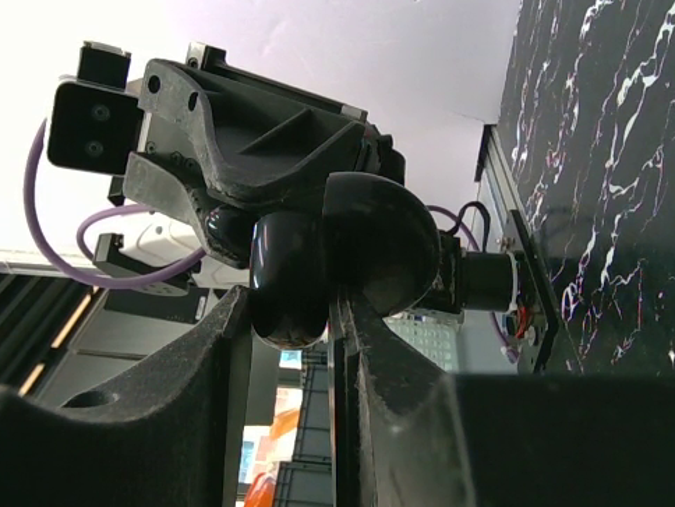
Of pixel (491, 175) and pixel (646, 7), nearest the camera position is pixel (646, 7).
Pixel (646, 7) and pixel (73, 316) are 348.4 centimetres apart.
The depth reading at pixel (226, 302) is 12.7 centimetres.
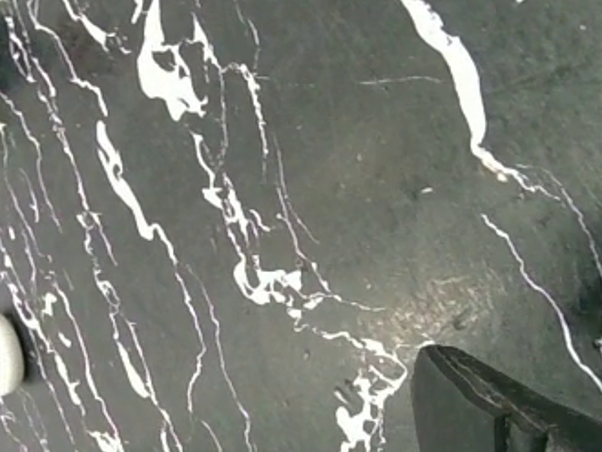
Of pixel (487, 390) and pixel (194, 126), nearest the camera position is pixel (487, 390).
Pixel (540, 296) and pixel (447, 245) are 2.5 centimetres apart.
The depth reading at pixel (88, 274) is 31.1 centimetres.
